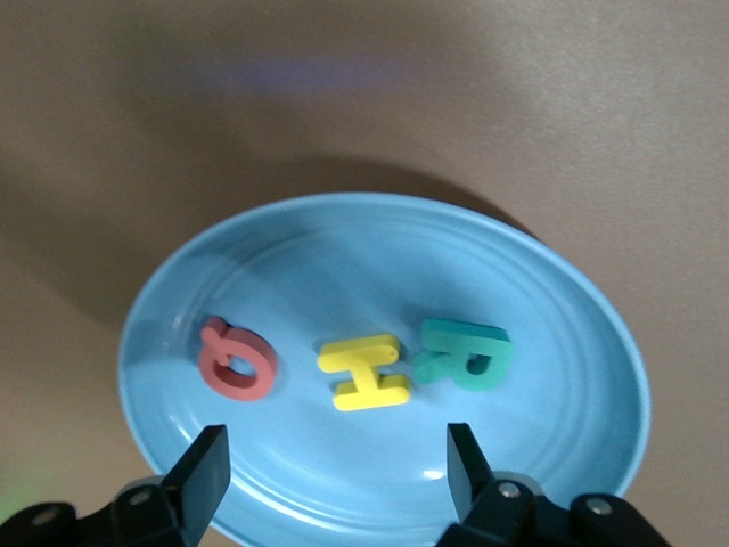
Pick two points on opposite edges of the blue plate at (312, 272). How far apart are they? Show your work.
Real span ≈ 18.1 cm
Opposite edges: (120, 370), (643, 370)
Span in pixels = 643 - 120 = 523 px
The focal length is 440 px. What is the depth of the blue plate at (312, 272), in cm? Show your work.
Depth = focal length · real span / span in pixels = 440 · 18.1 / 523 = 15.2 cm
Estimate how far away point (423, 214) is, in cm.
13.2
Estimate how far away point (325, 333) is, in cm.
17.1
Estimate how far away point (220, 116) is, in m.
0.14
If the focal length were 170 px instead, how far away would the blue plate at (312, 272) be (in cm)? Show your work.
Depth = focal length · real span / span in pixels = 170 · 18.1 / 523 = 5.9 cm
